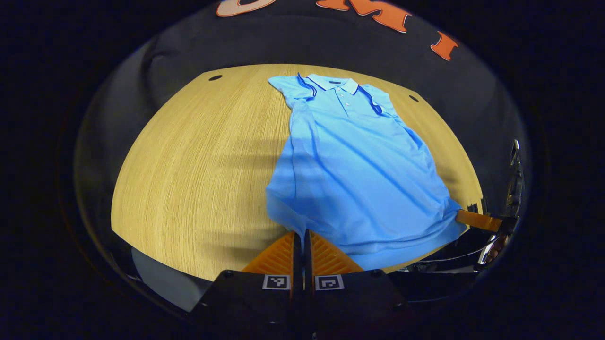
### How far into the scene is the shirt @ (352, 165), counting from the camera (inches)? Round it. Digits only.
9

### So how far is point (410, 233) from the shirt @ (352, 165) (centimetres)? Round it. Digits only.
16

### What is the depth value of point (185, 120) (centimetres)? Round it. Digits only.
26

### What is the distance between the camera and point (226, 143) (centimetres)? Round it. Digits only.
24

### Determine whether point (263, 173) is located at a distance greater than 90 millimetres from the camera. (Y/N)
Y

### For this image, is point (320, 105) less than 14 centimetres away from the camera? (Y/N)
N

